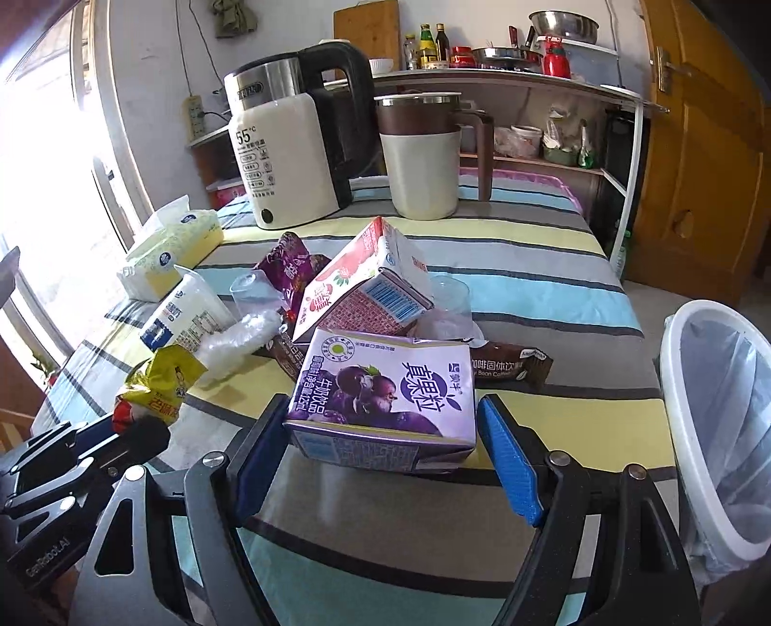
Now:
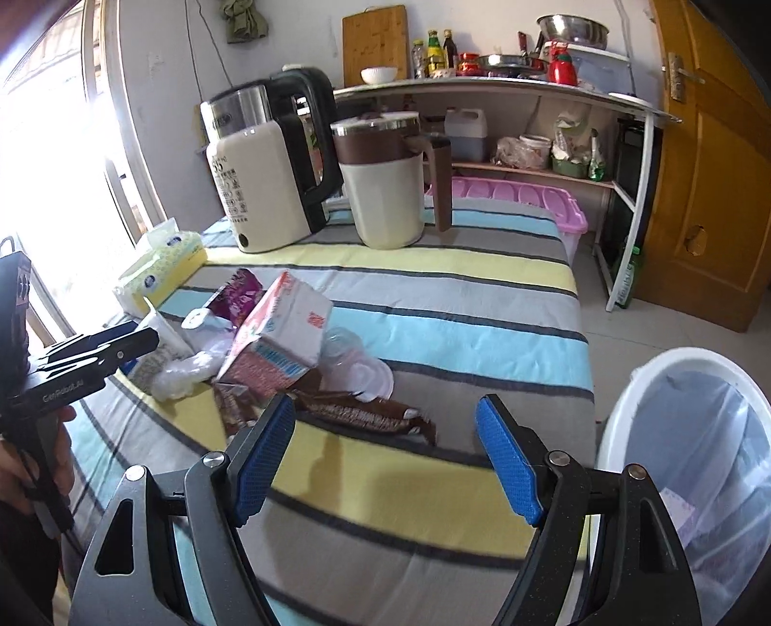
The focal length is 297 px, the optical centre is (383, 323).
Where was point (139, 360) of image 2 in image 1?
[174, 333]
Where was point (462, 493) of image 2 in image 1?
[576, 423]
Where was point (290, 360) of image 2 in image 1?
[408, 300]
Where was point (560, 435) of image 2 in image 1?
[632, 366]
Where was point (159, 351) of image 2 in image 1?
[198, 321]
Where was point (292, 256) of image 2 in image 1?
[326, 229]
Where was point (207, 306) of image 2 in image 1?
[258, 267]
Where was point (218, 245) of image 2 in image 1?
[230, 227]
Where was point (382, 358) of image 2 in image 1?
[462, 312]
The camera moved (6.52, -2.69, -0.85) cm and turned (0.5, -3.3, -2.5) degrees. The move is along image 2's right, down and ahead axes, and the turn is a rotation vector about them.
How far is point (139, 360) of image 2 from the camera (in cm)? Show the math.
In image 1: (174, 333)
Lens distortion: too large to triangulate
Depth ≈ 17.4 cm
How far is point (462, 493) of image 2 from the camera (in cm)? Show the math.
In image 1: (576, 423)
Lens distortion: too large to triangulate
Depth ≈ 12.5 cm
